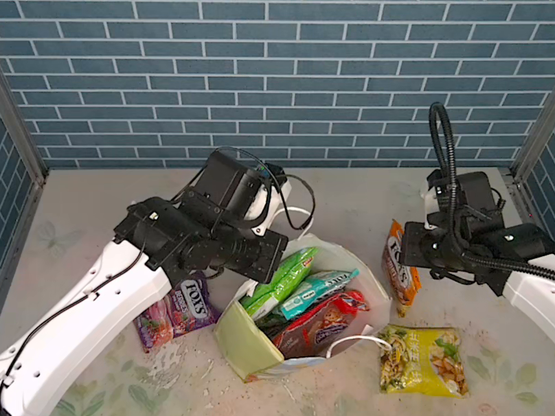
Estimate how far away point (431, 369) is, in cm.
88.7
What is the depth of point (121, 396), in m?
0.89
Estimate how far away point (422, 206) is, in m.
1.18
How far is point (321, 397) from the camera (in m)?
0.89
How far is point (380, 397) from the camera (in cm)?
88.5
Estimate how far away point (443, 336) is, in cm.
92.9
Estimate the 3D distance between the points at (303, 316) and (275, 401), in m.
0.21
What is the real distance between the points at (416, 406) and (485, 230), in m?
0.40
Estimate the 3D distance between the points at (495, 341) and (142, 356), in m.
0.65
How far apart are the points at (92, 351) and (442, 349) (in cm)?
67.5
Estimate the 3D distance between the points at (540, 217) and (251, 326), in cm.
86.9
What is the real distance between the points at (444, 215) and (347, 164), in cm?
62.9
